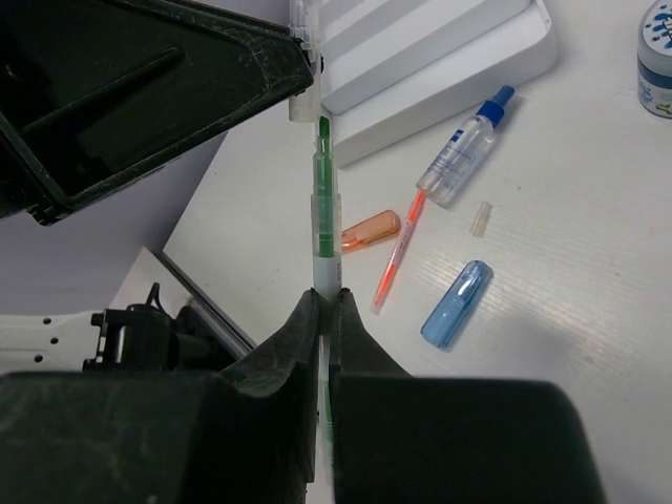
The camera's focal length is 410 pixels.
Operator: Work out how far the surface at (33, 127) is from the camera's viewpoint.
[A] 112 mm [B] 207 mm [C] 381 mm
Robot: A
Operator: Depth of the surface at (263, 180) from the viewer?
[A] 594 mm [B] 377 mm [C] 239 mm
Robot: A
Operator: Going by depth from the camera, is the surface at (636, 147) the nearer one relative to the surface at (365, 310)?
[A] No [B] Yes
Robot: B
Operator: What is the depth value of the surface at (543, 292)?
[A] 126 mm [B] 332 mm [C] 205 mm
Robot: B
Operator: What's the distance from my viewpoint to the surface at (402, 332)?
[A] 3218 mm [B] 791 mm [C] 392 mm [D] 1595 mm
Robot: C
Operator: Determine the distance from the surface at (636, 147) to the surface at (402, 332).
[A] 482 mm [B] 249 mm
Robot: B
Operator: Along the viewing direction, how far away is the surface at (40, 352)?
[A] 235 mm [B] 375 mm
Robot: B
